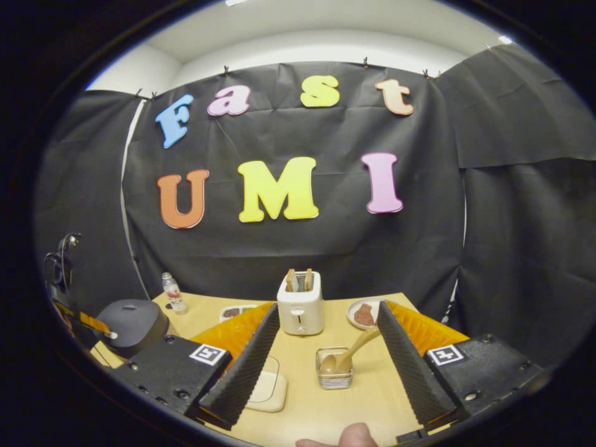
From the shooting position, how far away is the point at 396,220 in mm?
821

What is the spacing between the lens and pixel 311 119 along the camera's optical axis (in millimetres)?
843

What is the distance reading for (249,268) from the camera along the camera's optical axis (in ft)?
2.868

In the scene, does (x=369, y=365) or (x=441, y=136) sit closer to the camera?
(x=369, y=365)

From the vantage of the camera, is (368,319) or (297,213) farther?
(297,213)

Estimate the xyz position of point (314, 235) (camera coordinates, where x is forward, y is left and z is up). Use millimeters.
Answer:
(858, -71, -60)

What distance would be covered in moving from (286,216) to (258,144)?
413mm

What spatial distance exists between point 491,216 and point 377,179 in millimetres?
592

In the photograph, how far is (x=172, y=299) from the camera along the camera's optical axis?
0.603 m

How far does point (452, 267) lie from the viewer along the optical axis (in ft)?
2.536

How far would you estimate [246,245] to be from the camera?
878 mm

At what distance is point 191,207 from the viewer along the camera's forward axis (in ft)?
2.871

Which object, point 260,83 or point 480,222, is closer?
point 480,222

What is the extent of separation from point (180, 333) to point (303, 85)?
1389 mm

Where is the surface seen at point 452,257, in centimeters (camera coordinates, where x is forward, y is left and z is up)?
(77.3, -77.6, -19.6)

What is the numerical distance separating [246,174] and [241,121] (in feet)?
1.088

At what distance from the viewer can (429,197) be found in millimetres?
797

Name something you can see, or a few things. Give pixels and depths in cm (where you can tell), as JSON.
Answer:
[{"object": "cooker", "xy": [131, 322]}, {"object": "holder", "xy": [334, 368], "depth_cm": 31.0}]
